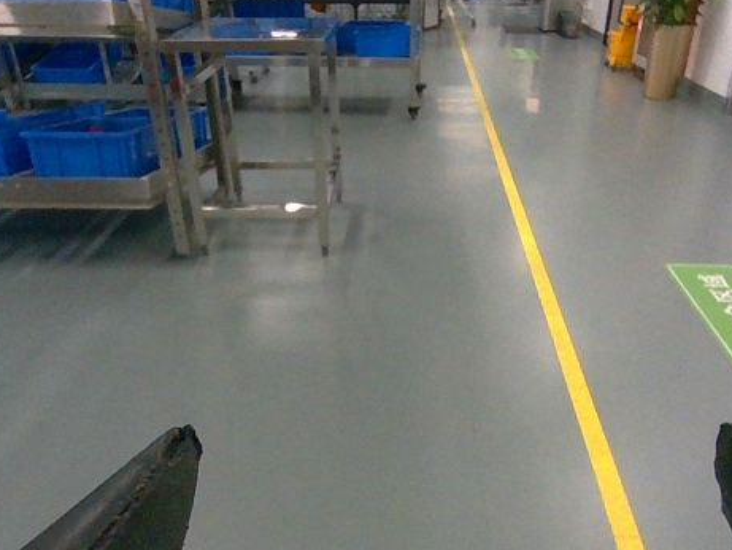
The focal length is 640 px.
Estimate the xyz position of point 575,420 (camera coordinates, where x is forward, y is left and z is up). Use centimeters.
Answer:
(160.0, -53.9, -37.5)

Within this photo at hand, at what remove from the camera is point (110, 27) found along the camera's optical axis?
1981 millimetres

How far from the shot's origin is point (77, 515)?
0.077 metres

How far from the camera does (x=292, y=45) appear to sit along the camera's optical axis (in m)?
2.118

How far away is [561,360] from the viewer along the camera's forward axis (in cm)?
183.6

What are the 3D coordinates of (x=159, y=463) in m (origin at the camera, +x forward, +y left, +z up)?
(0.087, 0.028, -0.026)

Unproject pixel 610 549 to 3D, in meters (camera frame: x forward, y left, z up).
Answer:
(1.248, -0.499, -0.560)

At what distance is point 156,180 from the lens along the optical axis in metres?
2.266

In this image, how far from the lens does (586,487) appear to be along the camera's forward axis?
1.397m

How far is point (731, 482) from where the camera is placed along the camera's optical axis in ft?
0.302

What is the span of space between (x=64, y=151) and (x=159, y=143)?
11.87 inches

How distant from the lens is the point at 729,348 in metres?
1.870

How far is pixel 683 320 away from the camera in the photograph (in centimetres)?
202.6
